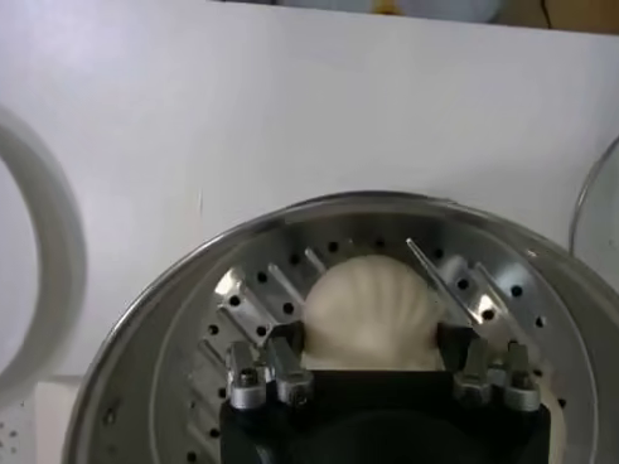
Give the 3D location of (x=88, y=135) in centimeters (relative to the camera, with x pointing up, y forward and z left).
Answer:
(9.1, 41.7, 20.7)

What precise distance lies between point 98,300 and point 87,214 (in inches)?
3.33

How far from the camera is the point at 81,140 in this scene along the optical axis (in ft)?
1.372

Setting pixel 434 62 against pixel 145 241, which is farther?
pixel 145 241

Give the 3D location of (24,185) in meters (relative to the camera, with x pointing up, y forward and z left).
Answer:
(0.044, 0.428, 0.272)

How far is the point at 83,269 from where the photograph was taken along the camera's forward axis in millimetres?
430

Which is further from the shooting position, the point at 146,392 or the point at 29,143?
the point at 29,143

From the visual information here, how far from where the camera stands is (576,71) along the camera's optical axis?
36.8 centimetres

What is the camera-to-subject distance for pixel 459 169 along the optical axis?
0.385 metres

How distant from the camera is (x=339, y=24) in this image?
0.387 metres

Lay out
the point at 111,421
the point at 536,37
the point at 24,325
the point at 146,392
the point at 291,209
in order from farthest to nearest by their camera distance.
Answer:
the point at 24,325, the point at 536,37, the point at 146,392, the point at 111,421, the point at 291,209

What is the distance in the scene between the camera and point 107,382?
0.208 metres

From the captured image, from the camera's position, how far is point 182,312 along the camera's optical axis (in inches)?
10.27

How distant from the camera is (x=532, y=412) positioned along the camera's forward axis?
0.140 m

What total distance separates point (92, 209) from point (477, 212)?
1.234 feet

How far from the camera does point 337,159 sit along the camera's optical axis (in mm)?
396

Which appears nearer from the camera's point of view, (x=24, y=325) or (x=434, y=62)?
(x=434, y=62)

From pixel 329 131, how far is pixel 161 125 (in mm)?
158

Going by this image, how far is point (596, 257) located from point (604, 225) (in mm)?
32

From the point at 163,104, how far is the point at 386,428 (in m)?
0.368

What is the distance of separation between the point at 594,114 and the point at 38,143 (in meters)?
0.529

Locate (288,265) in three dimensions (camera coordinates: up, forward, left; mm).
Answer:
(-21, 259, 12)

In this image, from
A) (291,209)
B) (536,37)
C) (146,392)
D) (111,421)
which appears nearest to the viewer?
(291,209)
